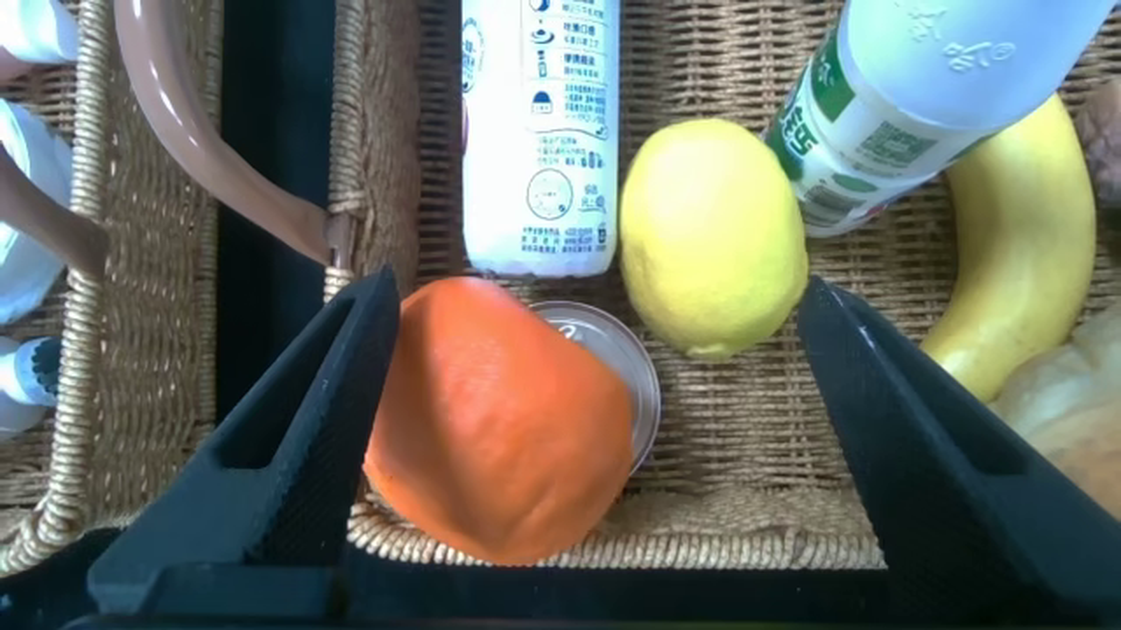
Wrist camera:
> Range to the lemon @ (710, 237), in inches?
6.8
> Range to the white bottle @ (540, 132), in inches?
6.4
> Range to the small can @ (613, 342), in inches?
7.3
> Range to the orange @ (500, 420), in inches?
4.6
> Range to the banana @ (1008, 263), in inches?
7.5
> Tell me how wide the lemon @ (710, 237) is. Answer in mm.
59
